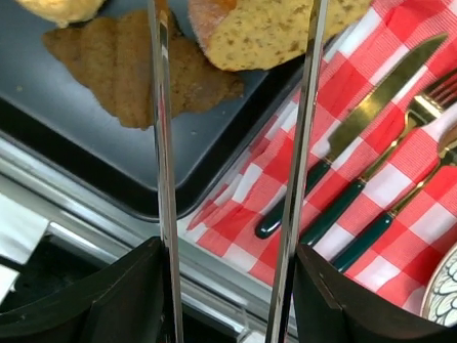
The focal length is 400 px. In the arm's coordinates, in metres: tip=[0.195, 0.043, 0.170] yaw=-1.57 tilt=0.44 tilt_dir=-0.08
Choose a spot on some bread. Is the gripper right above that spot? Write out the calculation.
Bread: at (269, 16)
Going straight down, the gripper lands at: (228, 132)
Gap right in the image ≈ 0.024 m
Gap up in the image ≈ 0.077 m
Image right, in the arm's axes = (cos(yaw), sin(yaw)) = (cos(-1.57), sin(-1.57)) = (0.001, -1.000)
Image up, in the arm's axes = (-sin(yaw), cos(yaw)) = (1.000, 0.001)
Move = gap right × image right + gap up × image up = 0.024 × (0.001, -1.000) + 0.077 × (1.000, 0.001) = (0.077, -0.024) m
Goal = tip + move = (0.195, 0.043) + (0.077, -0.024) = (0.272, 0.019) m
Length of the move = √(0.077² + (-0.024)²) = 0.081 m
Lined up (within 0.02 m)? 0.081 ≥ 0.02, so no
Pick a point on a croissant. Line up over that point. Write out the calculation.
Croissant: at (131, 66)
Going straight down, the gripper lands at: (228, 132)
Gap right in the image ≈ -0.054 m
Gap up in the image ≈ 0.051 m
Image right, in the arm's axes = (cos(yaw), sin(yaw)) = (cos(-1.57), sin(-1.57)) = (0.001, -1.000)
Image up, in the arm's axes = (-sin(yaw), cos(yaw)) = (1.000, 0.001)
Move = gap right × image right + gap up × image up = -0.054 × (0.001, -1.000) + 0.051 × (1.000, 0.001) = (0.051, 0.054) m
Goal = tip + move = (0.195, 0.043) + (0.051, 0.054) = (0.246, 0.097) m
Length of the move = √(0.051² + 0.054²) = 0.074 m
Lined up to begin with (within 0.02 m)? 0.074 ≥ 0.02, so no
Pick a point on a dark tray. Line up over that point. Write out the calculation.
Dark tray: at (7, 86)
Going straight down, the gripper lands at: (228, 132)
Gap right in the image ≈ -0.153 m
Gap up in the image ≈ 0.033 m
Image right, in the arm's axes = (cos(yaw), sin(yaw)) = (cos(-1.57), sin(-1.57)) = (0.001, -1.000)
Image up, in the arm's axes = (-sin(yaw), cos(yaw)) = (1.000, 0.001)
Move = gap right × image right + gap up × image up = -0.153 × (0.001, -1.000) + 0.033 × (1.000, 0.001) = (0.033, 0.153) m
Goal = tip + move = (0.195, 0.043) + (0.033, 0.153) = (0.228, 0.196) m
Length of the move = √(0.033² + 0.153²) = 0.157 m
Lined up to begin with (within 0.02 m)? 0.157 ≥ 0.02, so no
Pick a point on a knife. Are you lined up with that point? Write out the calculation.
Knife: at (357, 127)
Going straight down, the gripper lands at: (228, 132)
Gap right in the image ≈ 0.093 m
Gap up in the image ≈ 0.003 m
Image right, in the arm's axes = (cos(yaw), sin(yaw)) = (cos(-1.57), sin(-1.57)) = (0.001, -1.000)
Image up, in the arm's axes = (-sin(yaw), cos(yaw)) = (1.000, 0.001)
Move = gap right × image right + gap up × image up = 0.093 × (0.001, -1.000) + 0.003 × (1.000, 0.001) = (0.003, -0.093) m
Goal = tip + move = (0.195, 0.043) + (0.003, -0.093) = (0.198, -0.050) m
Length of the move = √(0.003² + (-0.093)²) = 0.093 m
Lined up (within 0.02 m)? 0.093 ≥ 0.02, so no
